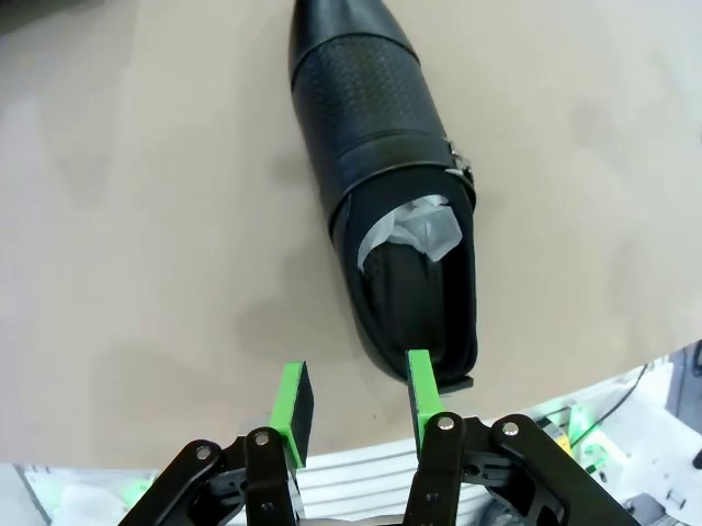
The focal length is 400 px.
The distance from the camera to the black glossy shoe at (380, 163) comes out to 18.0 centimetres.
The distance from the camera to the point at (265, 147) comes out to 25.6 centimetres.
The distance from the camera to the point at (399, 136) comes out to 18.7 centimetres.
The distance from the camera to the point at (366, 339) comes out to 20.7 centimetres.
The distance from the camera to the point at (320, 42) comes out to 20.7 centimetres.
The distance from the camera to the point at (210, 395) comes out to 28.2 centimetres.
